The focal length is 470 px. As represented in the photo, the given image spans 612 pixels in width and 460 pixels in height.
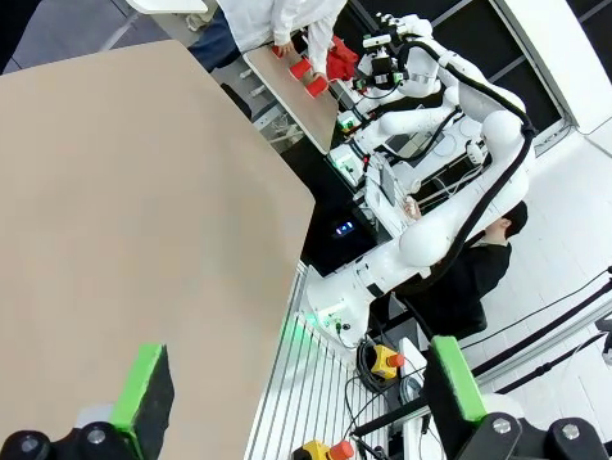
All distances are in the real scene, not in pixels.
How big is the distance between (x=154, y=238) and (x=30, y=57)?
1.881 metres

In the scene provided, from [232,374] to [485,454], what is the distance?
0.565m

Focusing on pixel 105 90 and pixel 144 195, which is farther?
pixel 105 90

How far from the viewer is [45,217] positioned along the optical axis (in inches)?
19.26

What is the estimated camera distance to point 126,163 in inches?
26.67

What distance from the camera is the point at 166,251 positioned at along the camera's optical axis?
64.8 cm

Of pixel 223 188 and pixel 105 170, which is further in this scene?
pixel 223 188

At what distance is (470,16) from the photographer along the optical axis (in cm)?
362.4

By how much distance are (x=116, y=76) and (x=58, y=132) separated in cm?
25.1

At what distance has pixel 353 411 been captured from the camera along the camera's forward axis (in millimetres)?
1088

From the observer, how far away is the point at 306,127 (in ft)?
6.683

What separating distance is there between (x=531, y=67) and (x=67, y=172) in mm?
4122

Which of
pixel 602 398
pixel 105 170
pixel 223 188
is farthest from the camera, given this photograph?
pixel 602 398

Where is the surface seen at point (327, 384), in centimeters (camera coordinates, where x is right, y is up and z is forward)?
(5.2, -36.7, 106.5)

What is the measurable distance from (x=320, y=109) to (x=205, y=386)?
2.034 meters

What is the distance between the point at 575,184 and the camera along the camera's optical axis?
319.2 cm

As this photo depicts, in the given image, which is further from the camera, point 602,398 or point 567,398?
point 567,398

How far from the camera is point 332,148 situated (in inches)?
91.32

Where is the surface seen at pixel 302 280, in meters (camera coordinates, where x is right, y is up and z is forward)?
(-0.010, -0.137, 1.255)

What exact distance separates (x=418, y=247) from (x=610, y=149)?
3.065m

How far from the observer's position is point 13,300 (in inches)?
15.62

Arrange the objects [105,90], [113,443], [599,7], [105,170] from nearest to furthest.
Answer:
1. [113,443]
2. [105,170]
3. [105,90]
4. [599,7]

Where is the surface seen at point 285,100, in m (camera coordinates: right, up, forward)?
(-0.089, 0.562, 1.977)
